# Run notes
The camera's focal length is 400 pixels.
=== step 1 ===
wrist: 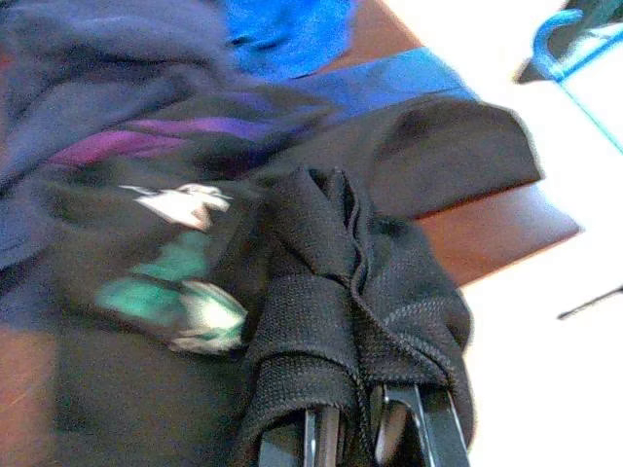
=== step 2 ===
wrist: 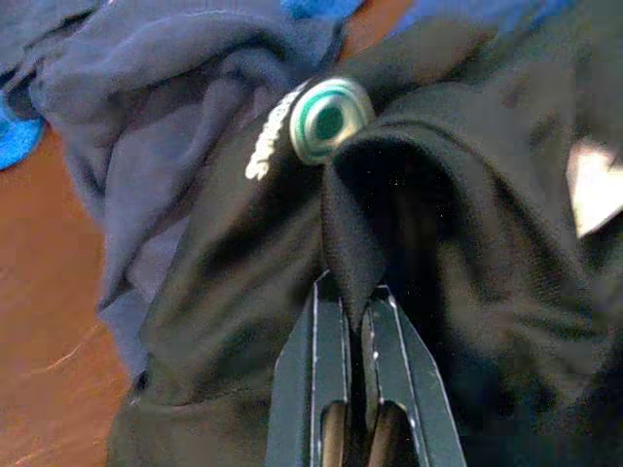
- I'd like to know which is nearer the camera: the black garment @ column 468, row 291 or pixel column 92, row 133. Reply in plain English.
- For the black garment @ column 468, row 291 versus pixel column 92, row 133, closer to the camera is the black garment @ column 468, row 291.
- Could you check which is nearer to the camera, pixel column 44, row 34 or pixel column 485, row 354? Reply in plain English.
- Between pixel column 44, row 34 and pixel column 485, row 354, the one closer to the camera is pixel column 485, row 354.
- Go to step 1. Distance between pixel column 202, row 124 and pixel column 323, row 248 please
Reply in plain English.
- From pixel column 202, row 124 to pixel column 323, row 248 it is 13.8 centimetres.
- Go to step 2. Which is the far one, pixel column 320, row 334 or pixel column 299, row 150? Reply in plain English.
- Of pixel column 320, row 334 and pixel column 299, row 150, the camera is farther from pixel column 299, row 150.
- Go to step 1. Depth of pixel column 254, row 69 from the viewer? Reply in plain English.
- Pixel column 254, row 69 lies at roughly 32.1 centimetres from the camera.
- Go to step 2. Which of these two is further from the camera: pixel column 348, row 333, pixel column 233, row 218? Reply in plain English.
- Looking at pixel column 348, row 333 and pixel column 233, row 218, the one further back is pixel column 233, row 218.
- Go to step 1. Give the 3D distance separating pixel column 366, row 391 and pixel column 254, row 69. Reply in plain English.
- The segment joining pixel column 366, row 391 and pixel column 254, row 69 has a length of 30.3 centimetres.
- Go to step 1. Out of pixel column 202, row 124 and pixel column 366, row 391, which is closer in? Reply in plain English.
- In the depth comparison of pixel column 202, row 124 and pixel column 366, row 391, the closer one is pixel column 366, row 391.
